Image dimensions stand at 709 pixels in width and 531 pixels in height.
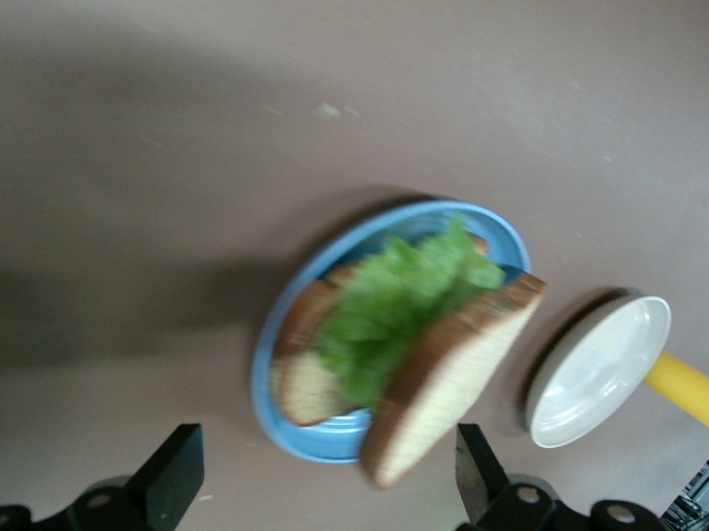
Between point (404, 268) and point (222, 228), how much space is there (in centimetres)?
8.9

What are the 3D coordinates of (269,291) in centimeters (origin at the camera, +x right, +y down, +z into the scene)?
(-4.7, 1.1, 23.1)

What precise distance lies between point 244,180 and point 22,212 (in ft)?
0.281

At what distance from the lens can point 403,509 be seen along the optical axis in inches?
16.67

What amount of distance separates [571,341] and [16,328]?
404 millimetres

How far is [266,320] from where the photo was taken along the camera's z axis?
0.782 feet

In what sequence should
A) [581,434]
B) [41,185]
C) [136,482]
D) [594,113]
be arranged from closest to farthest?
[136,482], [41,185], [594,113], [581,434]

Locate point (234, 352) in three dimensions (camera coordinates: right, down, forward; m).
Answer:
(-0.069, 0.046, 0.239)

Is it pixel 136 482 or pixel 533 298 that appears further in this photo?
pixel 533 298

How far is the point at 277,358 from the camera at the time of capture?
0.216 meters

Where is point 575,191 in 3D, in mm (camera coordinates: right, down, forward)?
(159, -57, 312)

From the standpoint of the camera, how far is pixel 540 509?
0.322 ft

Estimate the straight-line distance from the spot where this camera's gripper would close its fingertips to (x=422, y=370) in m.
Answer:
0.046

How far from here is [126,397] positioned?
22.1 cm

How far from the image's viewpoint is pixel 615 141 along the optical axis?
30.6 cm

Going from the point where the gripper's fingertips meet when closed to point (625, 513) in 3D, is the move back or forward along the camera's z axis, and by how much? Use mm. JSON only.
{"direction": "back", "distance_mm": 71}

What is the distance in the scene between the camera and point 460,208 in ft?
0.788

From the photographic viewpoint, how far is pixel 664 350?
54.1 cm

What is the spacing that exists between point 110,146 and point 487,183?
206 millimetres

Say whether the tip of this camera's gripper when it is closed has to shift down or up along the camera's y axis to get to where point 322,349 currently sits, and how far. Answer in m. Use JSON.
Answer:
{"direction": "up", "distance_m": 0.024}

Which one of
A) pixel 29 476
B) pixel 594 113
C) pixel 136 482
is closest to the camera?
pixel 136 482

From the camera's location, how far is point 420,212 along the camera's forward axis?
0.756 feet

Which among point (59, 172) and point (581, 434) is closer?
point (59, 172)

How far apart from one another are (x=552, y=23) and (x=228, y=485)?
0.347m

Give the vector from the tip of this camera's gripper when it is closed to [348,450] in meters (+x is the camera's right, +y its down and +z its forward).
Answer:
(0.004, 0.067, 0.141)

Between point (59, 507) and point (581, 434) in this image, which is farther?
point (581, 434)

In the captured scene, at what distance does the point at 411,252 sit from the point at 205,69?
0.120 meters
